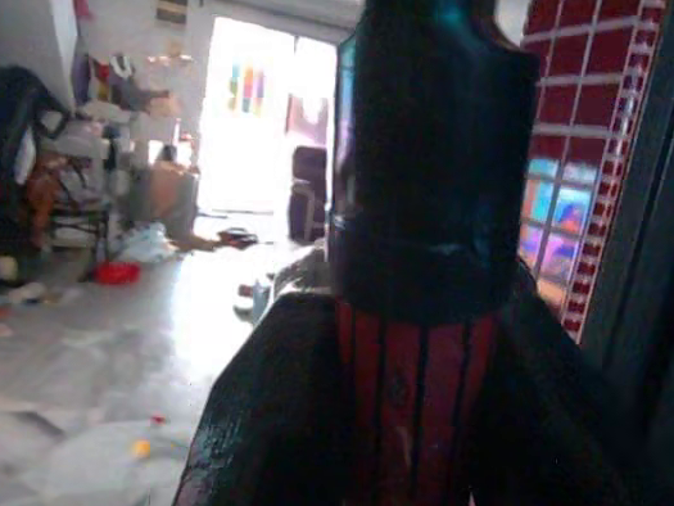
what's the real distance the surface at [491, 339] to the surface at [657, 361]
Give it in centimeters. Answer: ~58.2cm.
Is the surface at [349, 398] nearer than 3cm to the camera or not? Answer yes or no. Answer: No.
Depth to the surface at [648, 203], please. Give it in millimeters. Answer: ~494mm.
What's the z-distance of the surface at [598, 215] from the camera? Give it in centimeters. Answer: ~50.7cm.
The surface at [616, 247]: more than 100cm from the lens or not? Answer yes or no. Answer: No.
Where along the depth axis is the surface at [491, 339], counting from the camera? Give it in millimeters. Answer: ~61mm.
